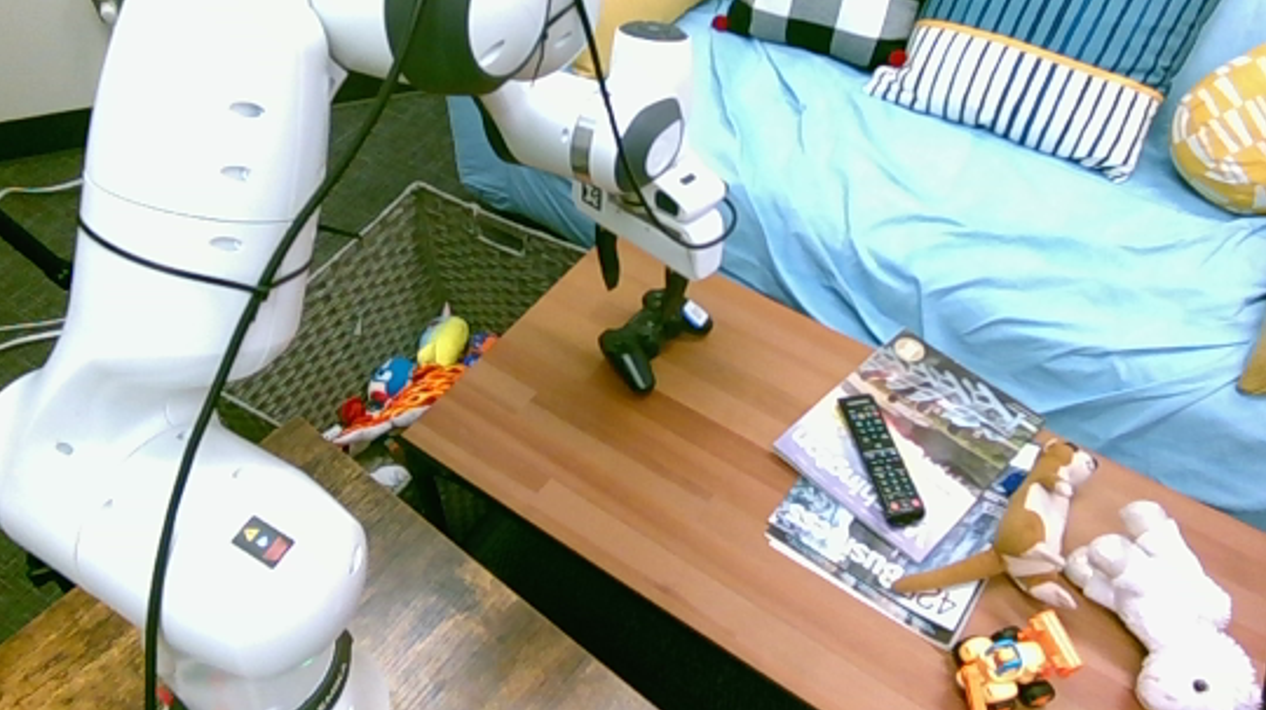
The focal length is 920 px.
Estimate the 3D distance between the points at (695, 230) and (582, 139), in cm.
17.3
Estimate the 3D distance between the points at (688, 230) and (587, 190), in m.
0.161
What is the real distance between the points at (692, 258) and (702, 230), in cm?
3.4
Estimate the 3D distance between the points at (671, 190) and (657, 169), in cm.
7.5
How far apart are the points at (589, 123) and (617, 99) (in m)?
0.033
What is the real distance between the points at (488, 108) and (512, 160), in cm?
7.6
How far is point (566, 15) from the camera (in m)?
0.612
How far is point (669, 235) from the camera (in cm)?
97.8
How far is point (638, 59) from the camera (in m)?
0.849
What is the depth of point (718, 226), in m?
0.958
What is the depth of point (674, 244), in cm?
97.9
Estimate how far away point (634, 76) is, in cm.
84.2
